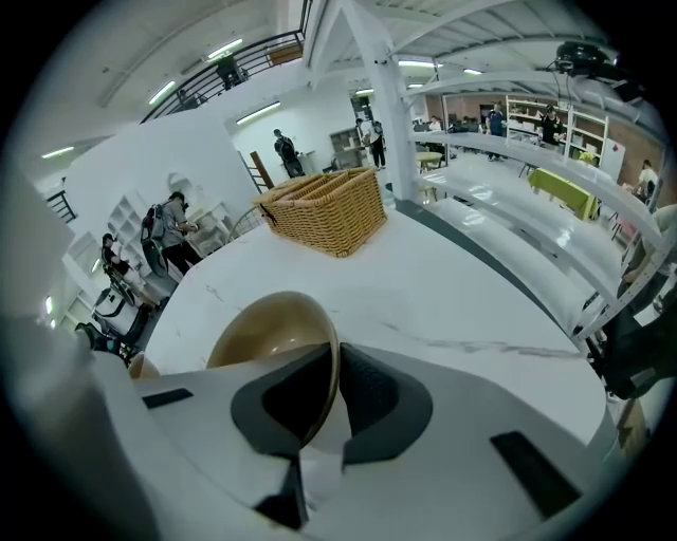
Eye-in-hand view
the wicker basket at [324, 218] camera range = 7.5 inches
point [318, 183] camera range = 11.5 inches
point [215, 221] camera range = 73.6 inches
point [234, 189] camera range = 80.6 inches
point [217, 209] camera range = 75.6 inches
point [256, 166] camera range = 118.9 inches
